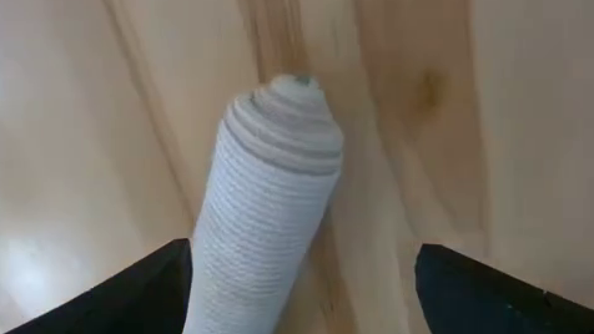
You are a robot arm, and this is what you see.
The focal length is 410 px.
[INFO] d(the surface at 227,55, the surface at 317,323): 138 mm
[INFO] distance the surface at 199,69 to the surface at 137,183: 65 mm
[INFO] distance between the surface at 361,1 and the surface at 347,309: 140 mm
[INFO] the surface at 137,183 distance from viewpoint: 191 mm
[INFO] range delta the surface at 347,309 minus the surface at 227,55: 35 mm
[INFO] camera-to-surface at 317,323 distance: 206 mm
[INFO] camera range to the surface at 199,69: 169 mm
